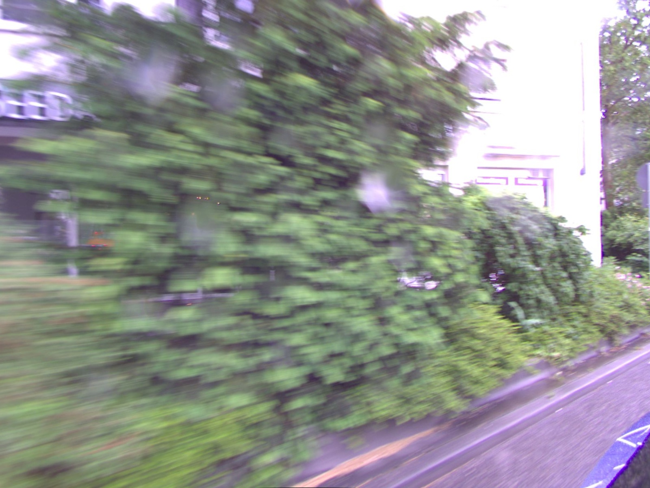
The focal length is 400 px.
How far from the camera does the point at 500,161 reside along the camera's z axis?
34.1ft

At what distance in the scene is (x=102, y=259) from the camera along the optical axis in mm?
1952

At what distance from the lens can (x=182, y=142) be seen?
208 cm

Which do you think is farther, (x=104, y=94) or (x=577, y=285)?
(x=577, y=285)

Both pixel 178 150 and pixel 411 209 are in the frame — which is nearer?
pixel 178 150

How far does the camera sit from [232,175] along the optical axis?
7.36 ft

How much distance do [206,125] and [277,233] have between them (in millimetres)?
707

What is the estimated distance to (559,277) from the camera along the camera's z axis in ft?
19.6

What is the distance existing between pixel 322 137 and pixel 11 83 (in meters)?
1.91

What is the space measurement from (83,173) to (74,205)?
171mm

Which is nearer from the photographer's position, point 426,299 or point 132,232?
point 132,232

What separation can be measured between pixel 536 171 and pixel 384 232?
9.76 meters

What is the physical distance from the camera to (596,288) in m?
6.27

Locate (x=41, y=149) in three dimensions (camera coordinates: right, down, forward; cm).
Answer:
(-137, -44, 188)

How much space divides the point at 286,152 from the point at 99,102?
1.07m

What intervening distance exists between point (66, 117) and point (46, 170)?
74cm

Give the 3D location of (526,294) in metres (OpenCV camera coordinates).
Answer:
(2.35, 0.57, 4.84)

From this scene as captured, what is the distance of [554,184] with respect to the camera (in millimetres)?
10987

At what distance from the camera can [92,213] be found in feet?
6.21

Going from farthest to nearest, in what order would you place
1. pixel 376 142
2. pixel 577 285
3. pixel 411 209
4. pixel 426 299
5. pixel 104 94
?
pixel 426 299 > pixel 577 285 > pixel 411 209 > pixel 376 142 > pixel 104 94

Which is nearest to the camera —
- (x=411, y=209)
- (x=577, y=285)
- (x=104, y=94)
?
(x=104, y=94)

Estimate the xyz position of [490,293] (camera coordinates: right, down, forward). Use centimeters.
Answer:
(194, 55, 485)

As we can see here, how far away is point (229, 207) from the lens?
2.45m
